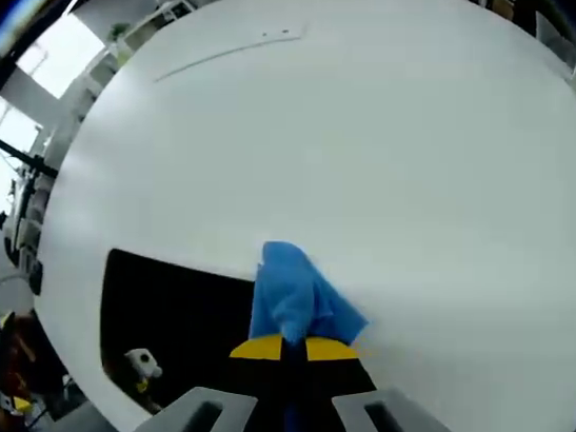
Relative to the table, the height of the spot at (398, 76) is 0.0 cm.
